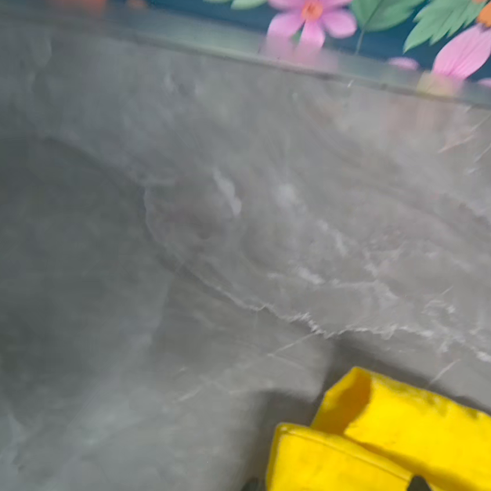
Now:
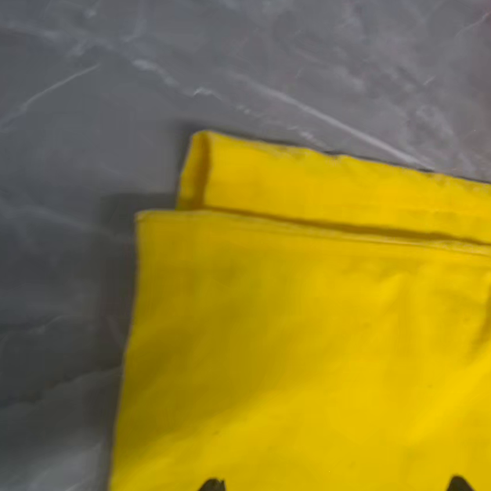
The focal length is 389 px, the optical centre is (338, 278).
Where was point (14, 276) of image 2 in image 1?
out of view
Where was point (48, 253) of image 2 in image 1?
out of view
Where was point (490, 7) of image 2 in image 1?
out of view
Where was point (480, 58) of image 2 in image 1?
out of view
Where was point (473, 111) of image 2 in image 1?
out of view
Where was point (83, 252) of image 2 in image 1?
out of view
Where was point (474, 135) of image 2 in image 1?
out of view
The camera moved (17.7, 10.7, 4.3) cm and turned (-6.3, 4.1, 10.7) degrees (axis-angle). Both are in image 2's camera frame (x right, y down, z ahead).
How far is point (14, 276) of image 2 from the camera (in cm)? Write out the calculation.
Match in image 1: out of view, so can't triangulate
Depth by eye ≈ 16.1 cm
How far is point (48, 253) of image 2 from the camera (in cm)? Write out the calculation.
Match in image 1: out of view, so can't triangulate
Depth by eye ≈ 16.8 cm
